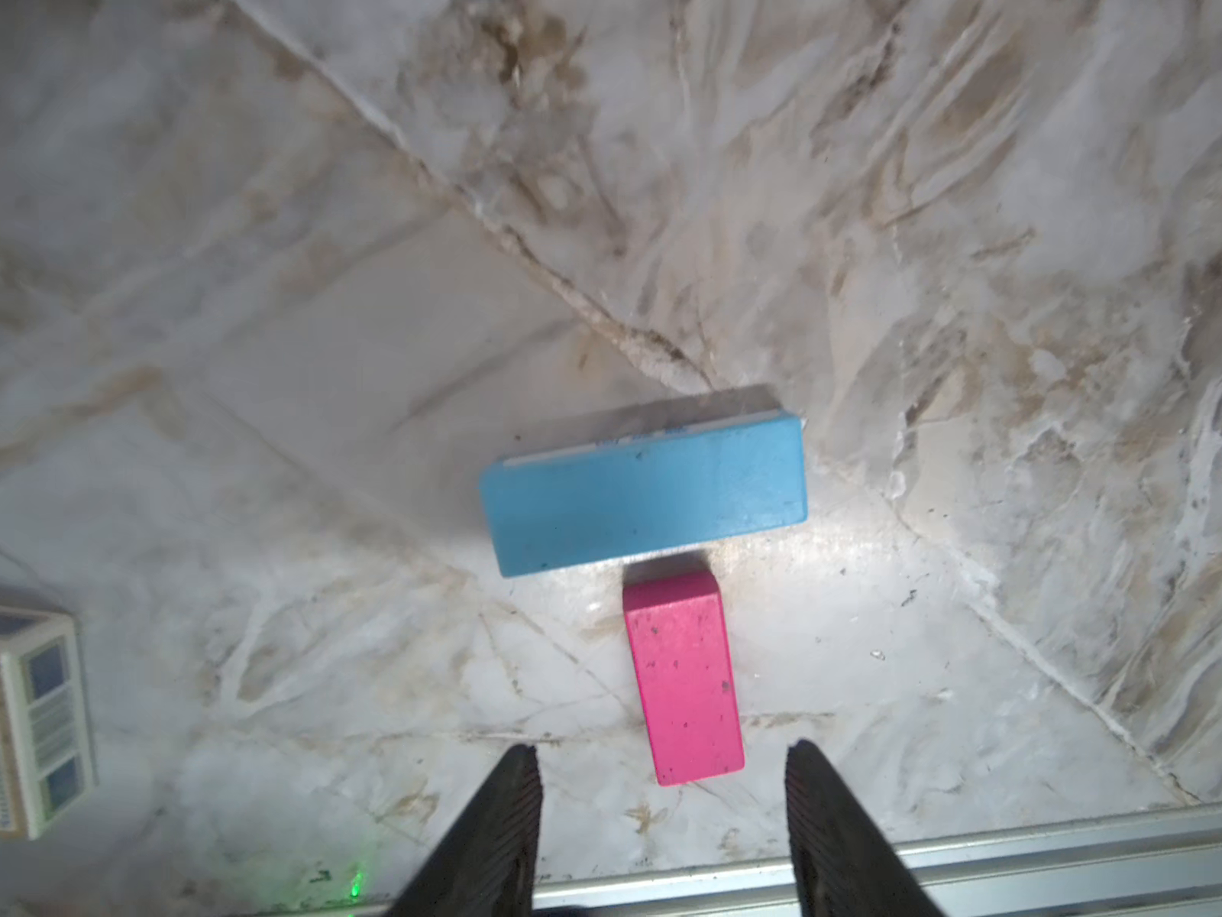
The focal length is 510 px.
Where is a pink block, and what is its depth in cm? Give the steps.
Location: (671, 609)
Edges: (667, 578), (706, 777)
Span in the image = sqrt((706 - 667)**2 + (777 - 578)**2) = 203 px
Real span ~ 6.1 cm
Depth = focal length * real span / span in the image = 510 * 6.1 / 203 = 15.3 cm
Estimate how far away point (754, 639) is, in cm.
16.8
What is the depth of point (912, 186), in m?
0.14
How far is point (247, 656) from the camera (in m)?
0.15
